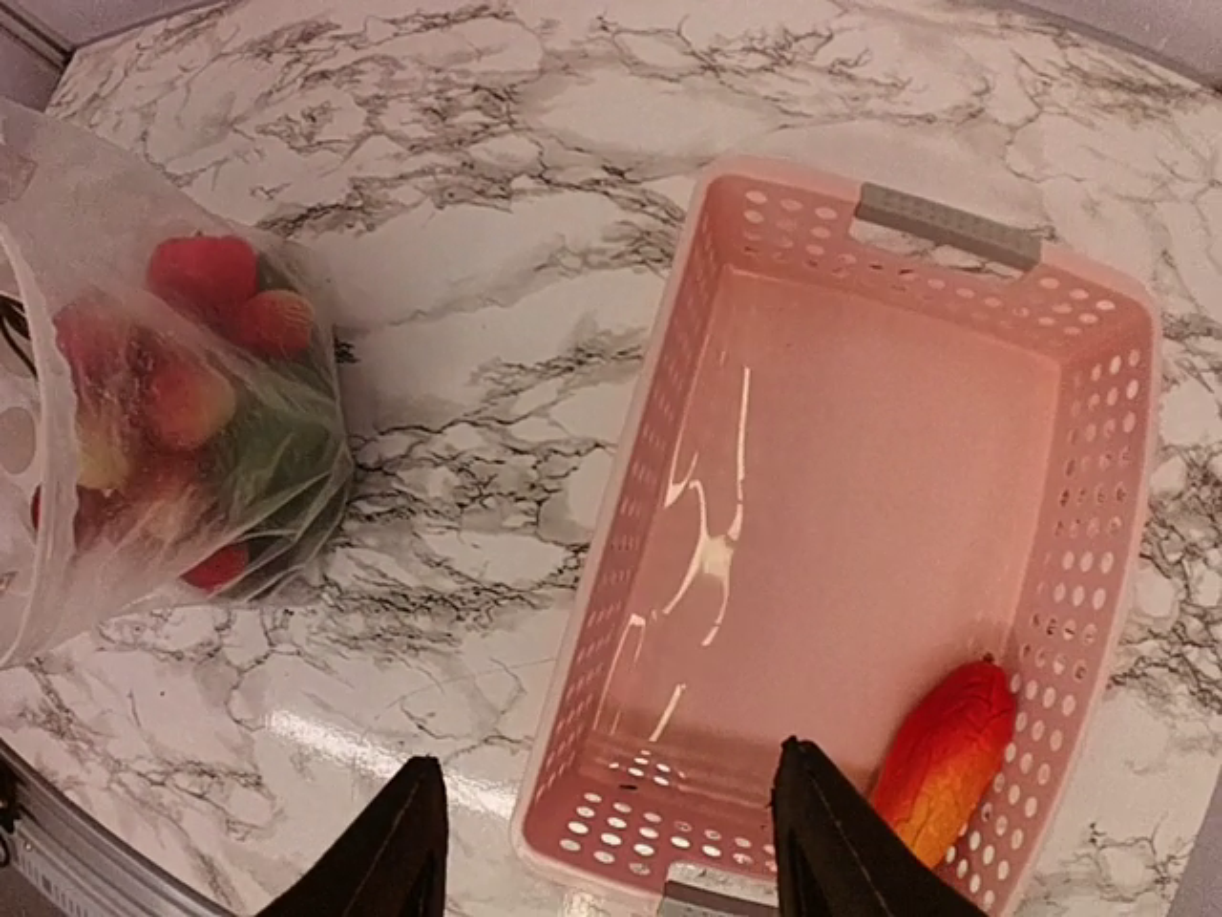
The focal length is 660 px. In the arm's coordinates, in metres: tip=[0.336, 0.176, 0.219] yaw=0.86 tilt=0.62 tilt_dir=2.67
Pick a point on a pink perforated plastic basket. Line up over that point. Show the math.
Pink perforated plastic basket: pixel (875, 488)
Going straight down, the gripper lands at: (671, 628)
Error right in the picture ≈ 0.099 m
Error up in the picture ≈ 0.063 m
Picture right, in the arm's axes = (cos(yaw), sin(yaw)) = (cos(0.86), sin(0.86)) = (0.652, 0.758)
Picture up, in the arm's axes = (-sin(yaw), cos(yaw)) = (-0.758, 0.652)
Move = error right × picture right + error up × picture up = 0.099 × (0.652, 0.758) + 0.063 × (-0.758, 0.652) = (0.017, 0.116) m
New position = tip + move = (0.336, 0.176) + (0.017, 0.116) = (0.353, 0.292) m
Length of the move = √(0.017² + 0.116²) = 0.117 m
Lined up already (within 0.02 m)? 0.117 ≥ 0.02, so no
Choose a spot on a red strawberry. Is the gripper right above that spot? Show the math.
Red strawberry: pixel (273, 323)
Going straight down, the gripper lands at: (671, 628)
Error right in the picture ≈ -0.164 m
Error up in the picture ≈ 0.134 m
Picture right, in the arm's axes = (cos(yaw), sin(yaw)) = (cos(0.86), sin(0.86)) = (0.652, 0.758)
Picture up, in the arm's axes = (-sin(yaw), cos(yaw)) = (-0.758, 0.652)
Move = error right × picture right + error up × picture up = -0.164 × (0.652, 0.758) + 0.134 × (-0.758, 0.652) = (-0.209, -0.037) m
New position = tip + move = (0.336, 0.176) + (-0.209, -0.037) = (0.127, 0.139) m
Length of the move = √((-0.209)² + (-0.037)²) = 0.212 m
Lined up (within 0.02 m)? 0.212 ≥ 0.02, so no
